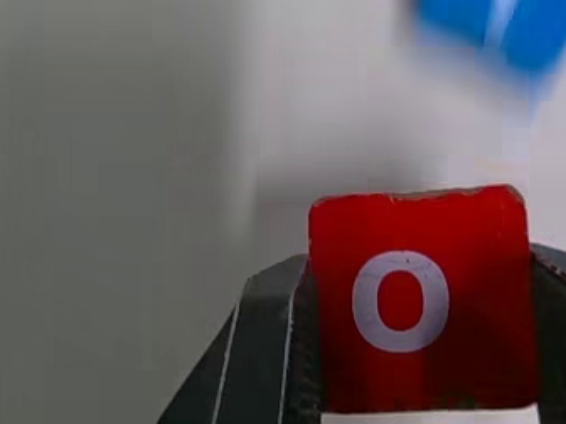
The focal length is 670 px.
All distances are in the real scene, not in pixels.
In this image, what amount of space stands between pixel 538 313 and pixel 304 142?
79mm

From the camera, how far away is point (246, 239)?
5.90 inches

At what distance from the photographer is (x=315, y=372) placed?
8.7 centimetres

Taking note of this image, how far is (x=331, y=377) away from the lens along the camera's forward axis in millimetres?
95

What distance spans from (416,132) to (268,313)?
85mm

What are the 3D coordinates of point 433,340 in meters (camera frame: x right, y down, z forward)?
(0.021, 0.018, 0.092)

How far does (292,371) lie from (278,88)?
100 mm

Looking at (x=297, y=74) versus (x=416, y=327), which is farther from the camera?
(x=297, y=74)

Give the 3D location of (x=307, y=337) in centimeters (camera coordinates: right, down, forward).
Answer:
(0.3, 1.6, 8.4)

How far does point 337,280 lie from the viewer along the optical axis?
0.096m

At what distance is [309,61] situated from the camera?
15.8 cm

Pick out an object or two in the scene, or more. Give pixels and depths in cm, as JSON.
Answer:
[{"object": "red block", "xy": [421, 298], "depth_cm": 9.3}]

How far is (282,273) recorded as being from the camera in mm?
92

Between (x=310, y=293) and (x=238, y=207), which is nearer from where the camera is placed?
(x=310, y=293)

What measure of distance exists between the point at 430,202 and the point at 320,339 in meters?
0.025

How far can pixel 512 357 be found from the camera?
3.51 inches

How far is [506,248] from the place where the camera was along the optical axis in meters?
0.092

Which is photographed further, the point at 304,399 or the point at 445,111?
the point at 445,111
